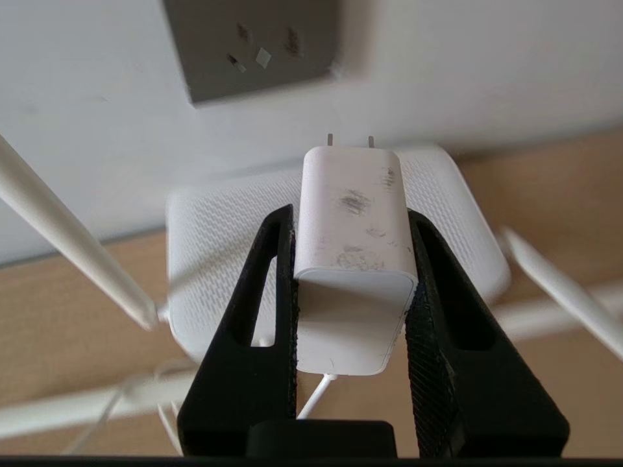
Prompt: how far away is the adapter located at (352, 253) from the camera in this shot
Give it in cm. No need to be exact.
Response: Roughly 10 cm from the viewpoint.

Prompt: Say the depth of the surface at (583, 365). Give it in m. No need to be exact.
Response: I'd estimate 0.26 m.

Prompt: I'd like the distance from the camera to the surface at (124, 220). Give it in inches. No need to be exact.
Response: 12 in or so.

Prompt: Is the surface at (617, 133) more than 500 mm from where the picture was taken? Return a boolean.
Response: false

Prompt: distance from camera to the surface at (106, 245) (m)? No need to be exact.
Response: It's roughly 0.31 m from the lens.

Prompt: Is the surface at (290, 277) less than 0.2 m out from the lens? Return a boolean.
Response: true

